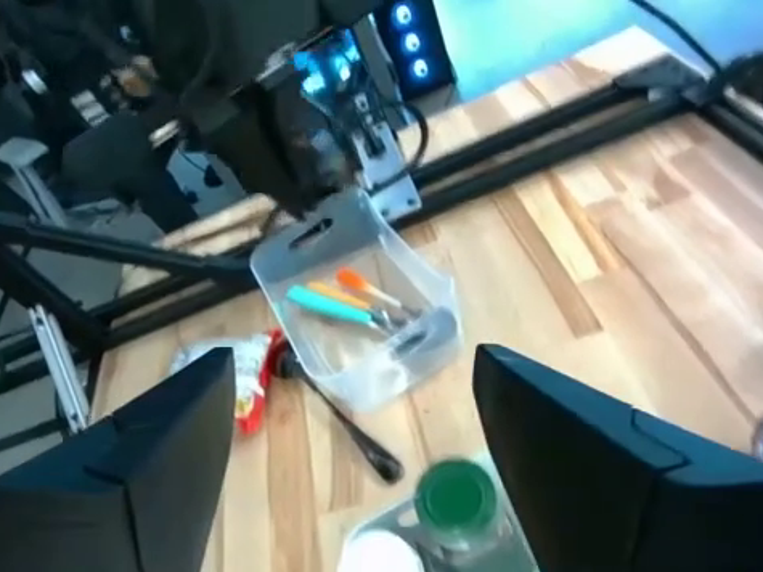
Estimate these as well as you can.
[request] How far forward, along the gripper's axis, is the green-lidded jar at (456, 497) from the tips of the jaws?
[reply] 12.2cm
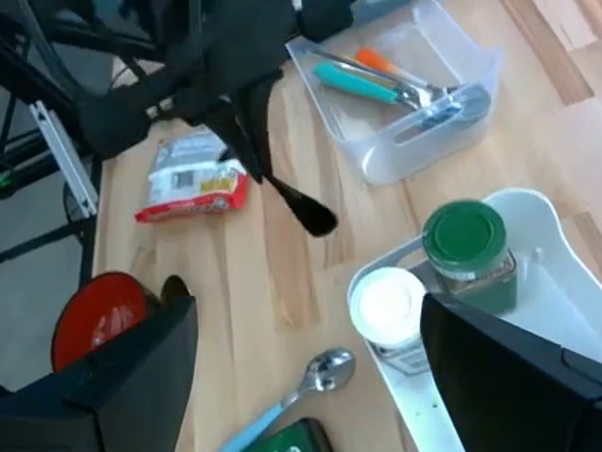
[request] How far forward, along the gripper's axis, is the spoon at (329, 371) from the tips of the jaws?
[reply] 20.0cm
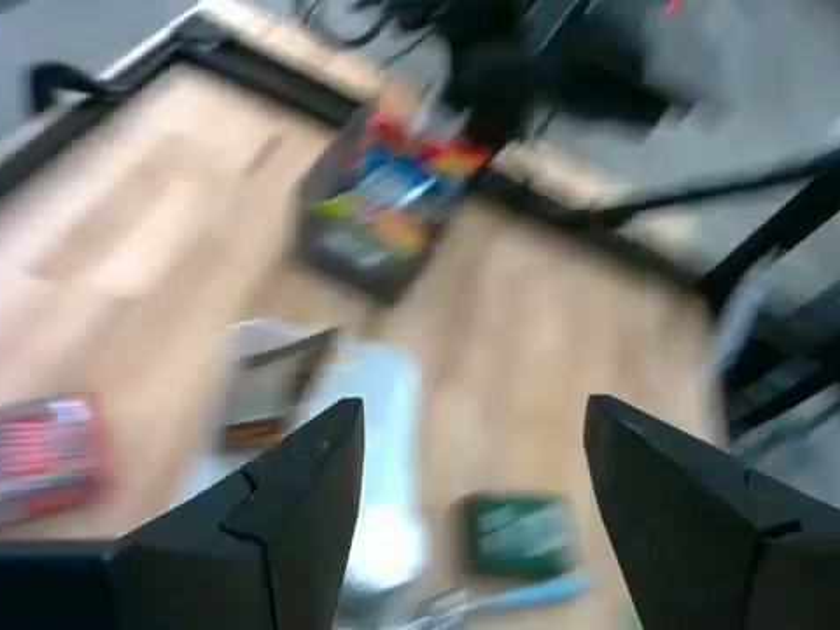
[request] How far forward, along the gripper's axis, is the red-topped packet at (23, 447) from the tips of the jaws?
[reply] 19.2cm
